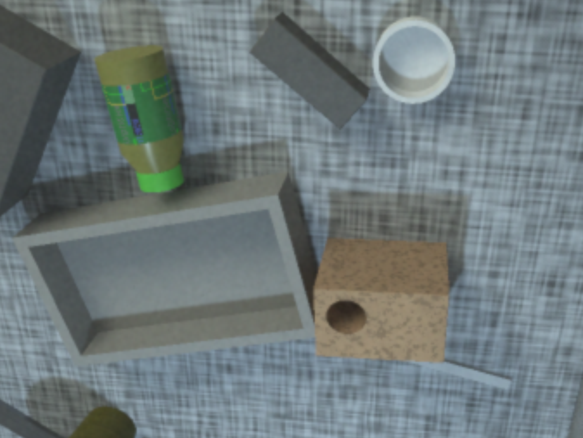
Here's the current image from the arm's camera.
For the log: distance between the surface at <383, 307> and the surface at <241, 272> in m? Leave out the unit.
0.129
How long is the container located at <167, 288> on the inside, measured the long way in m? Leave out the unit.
0.180
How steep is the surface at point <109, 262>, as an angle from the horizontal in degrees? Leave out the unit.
0
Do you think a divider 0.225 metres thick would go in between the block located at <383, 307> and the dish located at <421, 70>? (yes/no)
no
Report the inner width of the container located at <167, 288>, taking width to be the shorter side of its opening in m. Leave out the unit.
0.097
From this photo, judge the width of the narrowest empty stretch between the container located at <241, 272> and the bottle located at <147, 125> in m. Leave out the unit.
0.013
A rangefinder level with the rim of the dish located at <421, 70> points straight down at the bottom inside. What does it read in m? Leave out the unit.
0.013
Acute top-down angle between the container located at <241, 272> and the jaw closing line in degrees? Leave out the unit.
13
